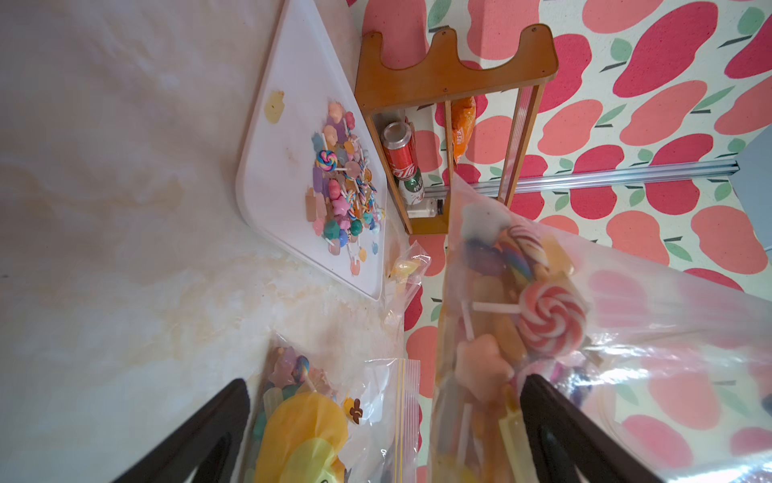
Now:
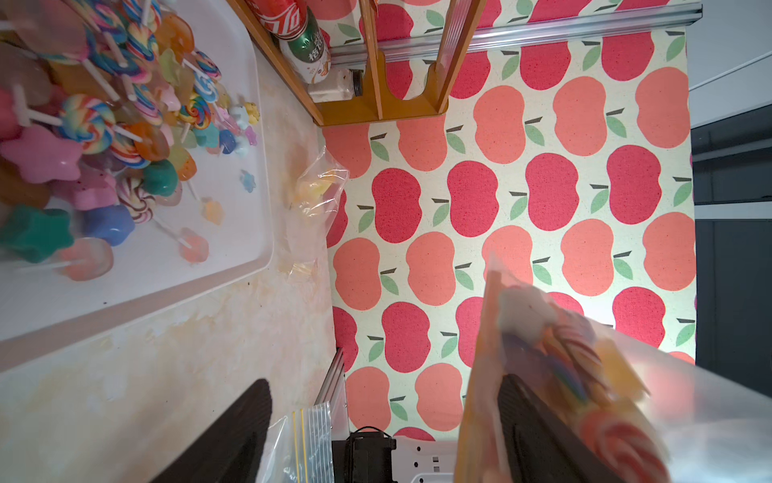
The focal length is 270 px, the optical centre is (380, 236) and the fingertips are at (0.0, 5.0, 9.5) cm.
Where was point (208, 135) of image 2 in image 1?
[368, 217]
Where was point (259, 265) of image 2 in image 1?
[373, 298]
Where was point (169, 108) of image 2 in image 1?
[362, 201]
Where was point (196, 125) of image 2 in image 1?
[366, 211]
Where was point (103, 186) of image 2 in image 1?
[343, 216]
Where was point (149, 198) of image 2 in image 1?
[350, 234]
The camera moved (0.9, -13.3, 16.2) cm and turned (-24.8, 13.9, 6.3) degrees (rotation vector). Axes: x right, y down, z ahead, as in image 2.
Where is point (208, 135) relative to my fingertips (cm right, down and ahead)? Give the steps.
Match in image 1: (368, 217)
Lens distortion: small
Without the rotation = (368, 217) rotated by (24.8, -13.9, -6.3) degrees = (283, 89)
Parallax in x = 283 − 208 = 75 px
Pixels from centre = 283 − 380 = -97 px
Depth = (focal length × move right − pixels from centre × move ahead) ÷ parallax = (270 × 0.9 − (-97) × 16.2) ÷ 75 = (243 − (-1571.4)) ÷ 75 = 1814.4 ÷ 75 = 24.2 cm
Right of the camera ≈ -15.5 cm
Down from the camera ≈ -8.5 cm
From the fingertips = (right, down, depth) − fingertips = (-15.5, -8.5, 24.2) − (0.0, 5.0, 9.5) = (-15.5, -13.5, 14.7) cm
If I closed now, would that point be between the fingertips? no
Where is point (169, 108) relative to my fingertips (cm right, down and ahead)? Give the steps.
Match in image 1: (362, 201)
Lens distortion: small
Without the rotation = (362, 201) rotated by (24.8, -13.9, -6.3) degrees = (271, 67)
Parallax in x = 271 − 169 = 102 px
Pixels from centre = 271 − 380 = -109 px
Depth = (focal length × move right − pixels from centre × move ahead) ÷ parallax = (270 × 0.9 − (-109) × 16.2) ÷ 102 = (243 − (-1765.8)) ÷ 102 = 2008.8 ÷ 102 = 19.7 cm
Right of the camera ≈ -15.4 cm
Down from the camera ≈ -8.8 cm
From the fingertips = (right, down, depth) − fingertips = (-15.4, -8.8, 19.7) − (0.0, 5.0, 9.5) = (-15.4, -13.8, 10.2) cm
If I closed now, would that point be between the fingertips? no
